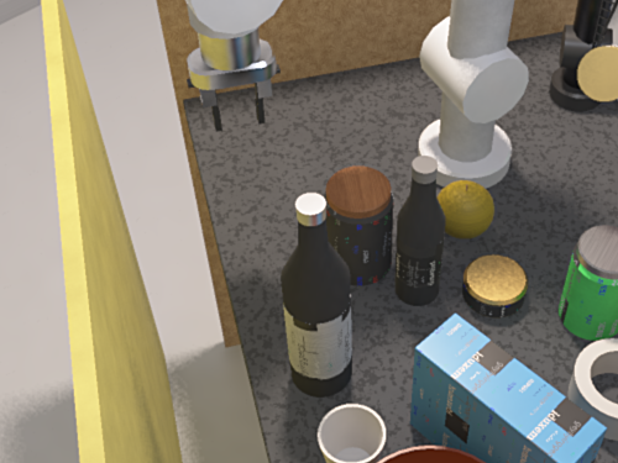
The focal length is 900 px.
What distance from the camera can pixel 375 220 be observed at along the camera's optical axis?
111.8 centimetres

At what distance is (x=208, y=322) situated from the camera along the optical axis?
6.768 feet

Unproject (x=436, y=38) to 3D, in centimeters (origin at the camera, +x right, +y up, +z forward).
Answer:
(17.5, 26.5, 122.4)

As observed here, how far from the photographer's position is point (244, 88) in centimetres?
150.6

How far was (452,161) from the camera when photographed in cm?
131.8

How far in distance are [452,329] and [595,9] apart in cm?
62.1

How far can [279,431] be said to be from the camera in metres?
1.075

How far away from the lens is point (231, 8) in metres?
0.933

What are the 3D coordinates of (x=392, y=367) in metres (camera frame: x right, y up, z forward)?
(0.104, -0.170, 1.125)

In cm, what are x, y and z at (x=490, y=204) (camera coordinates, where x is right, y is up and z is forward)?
(24.8, 3.7, 122.0)

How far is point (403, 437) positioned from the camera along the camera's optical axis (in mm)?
1060

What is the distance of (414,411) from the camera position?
1.042m

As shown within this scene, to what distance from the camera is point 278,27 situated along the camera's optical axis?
4.705ft
